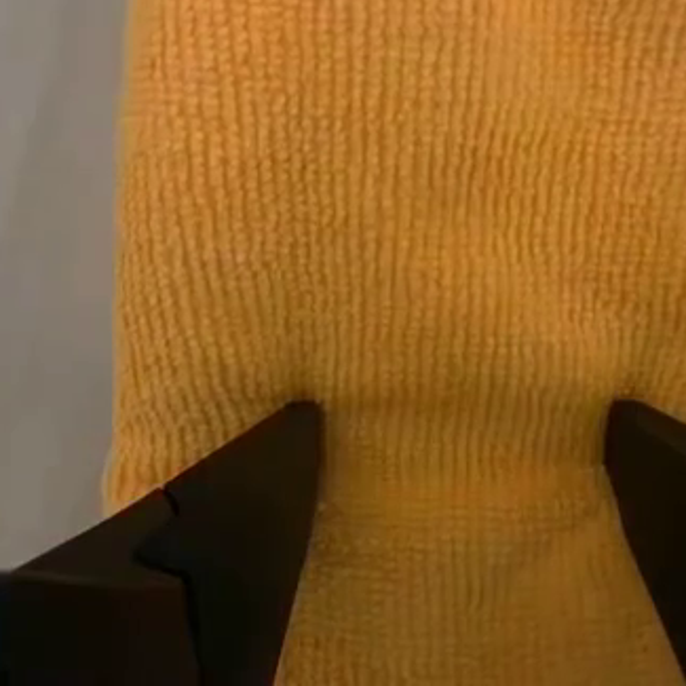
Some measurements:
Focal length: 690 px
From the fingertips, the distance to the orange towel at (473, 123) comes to 1.8 inches.
